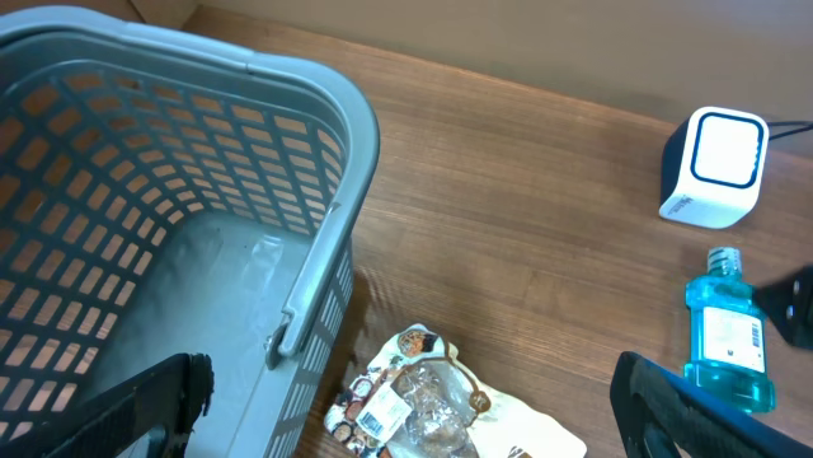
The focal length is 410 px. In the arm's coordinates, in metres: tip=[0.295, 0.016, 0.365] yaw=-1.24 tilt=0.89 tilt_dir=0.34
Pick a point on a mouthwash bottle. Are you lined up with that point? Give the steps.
Mouthwash bottle: pixel (727, 367)
Going straight down, the gripper lands at: (408, 409)
Gap right in the image ≈ 0.279 m
Gap up in the image ≈ 0.033 m
Image right, in the arm's axes = (cos(yaw), sin(yaw)) = (cos(-1.24), sin(-1.24)) = (0.325, -0.946)
Image up, in the arm's axes = (-sin(yaw), cos(yaw)) = (0.946, 0.325)
Move = gap right × image right + gap up × image up = 0.279 × (0.325, -0.946) + 0.033 × (0.946, 0.325) = (0.122, -0.253) m
Goal = tip + move = (0.295, 0.016) + (0.122, -0.253) = (0.417, -0.237) m
Length of the move = √(0.122² + (-0.253)²) = 0.281 m
Lined up (within 0.02 m)? 0.281 ≥ 0.02, so no
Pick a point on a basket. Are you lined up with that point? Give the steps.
Basket: pixel (191, 144)
Going straight down, the gripper lands at: (408, 409)
Gap right in the image ≈ -0.200 m
Gap up in the image ≈ 0.219 m
Image right, in the arm's axes = (cos(yaw), sin(yaw)) = (cos(-1.24), sin(-1.24)) = (0.325, -0.946)
Image up, in the arm's axes = (-sin(yaw), cos(yaw)) = (0.946, 0.325)
Move = gap right × image right + gap up × image up = -0.200 × (0.325, -0.946) + 0.219 × (0.946, 0.325) = (0.142, 0.260) m
Goal = tip + move = (0.295, 0.016) + (0.142, 0.260) = (0.437, 0.276) m
Length of the move = √(0.142² + 0.260²) = 0.296 m
Lined up (within 0.02 m)? 0.296 ≥ 0.02, so no
